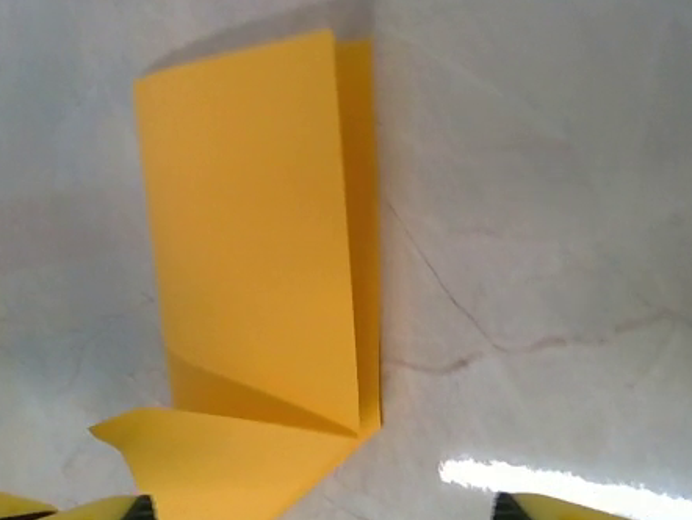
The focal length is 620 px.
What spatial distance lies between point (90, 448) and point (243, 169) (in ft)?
0.580

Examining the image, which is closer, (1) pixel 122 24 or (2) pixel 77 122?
(1) pixel 122 24

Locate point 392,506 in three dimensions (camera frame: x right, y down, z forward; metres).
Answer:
(0.013, 0.067, 0.165)

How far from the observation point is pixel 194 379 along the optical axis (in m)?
0.211

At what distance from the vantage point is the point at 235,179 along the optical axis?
180 mm

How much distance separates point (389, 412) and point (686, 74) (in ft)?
0.327

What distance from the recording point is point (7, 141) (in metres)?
0.277

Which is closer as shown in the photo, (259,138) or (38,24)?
(259,138)

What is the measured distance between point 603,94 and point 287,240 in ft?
0.285

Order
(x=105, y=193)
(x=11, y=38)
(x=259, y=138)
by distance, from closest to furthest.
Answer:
(x=259, y=138) → (x=105, y=193) → (x=11, y=38)

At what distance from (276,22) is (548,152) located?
8.1cm

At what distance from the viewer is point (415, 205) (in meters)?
0.146

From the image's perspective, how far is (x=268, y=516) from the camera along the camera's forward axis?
0.622 feet

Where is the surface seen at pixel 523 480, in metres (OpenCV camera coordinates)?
(0.040, 0.050, 0.139)

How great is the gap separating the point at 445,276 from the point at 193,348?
103 mm

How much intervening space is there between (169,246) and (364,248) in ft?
0.269

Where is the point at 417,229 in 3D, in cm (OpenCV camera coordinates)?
(1.7, -0.7, 14.6)

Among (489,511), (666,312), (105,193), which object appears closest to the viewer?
(666,312)

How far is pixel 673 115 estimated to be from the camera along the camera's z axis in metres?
0.110

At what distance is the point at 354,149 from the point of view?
15.4cm

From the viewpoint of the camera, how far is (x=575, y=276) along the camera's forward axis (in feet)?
0.410

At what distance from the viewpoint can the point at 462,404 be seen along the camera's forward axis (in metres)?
0.146

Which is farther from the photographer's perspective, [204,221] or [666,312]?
[204,221]
